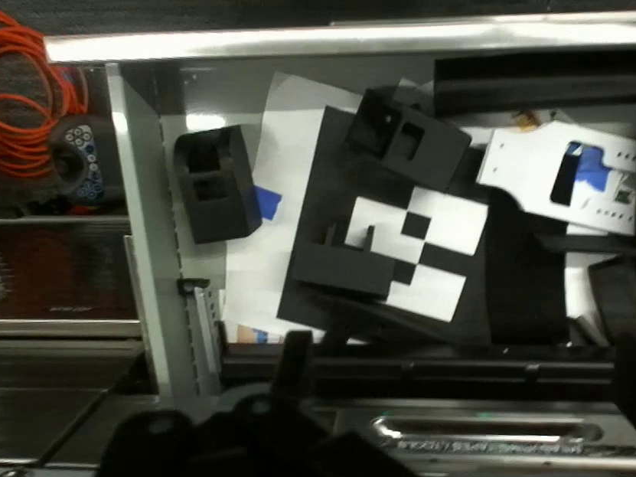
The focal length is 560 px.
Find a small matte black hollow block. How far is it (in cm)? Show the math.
Location: (213, 168)
Edge pixels: (204, 131), (228, 239)
Span in the image = sqrt((228 - 204)**2 + (239 - 131)**2) = 111 px
Real span ~ 8.4 cm
Depth = focal length * real span / span in the image = 560 * 8.4 / 111 = 42.4 cm
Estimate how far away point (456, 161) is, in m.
0.392
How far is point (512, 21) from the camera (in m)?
0.345
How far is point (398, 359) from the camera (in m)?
0.456
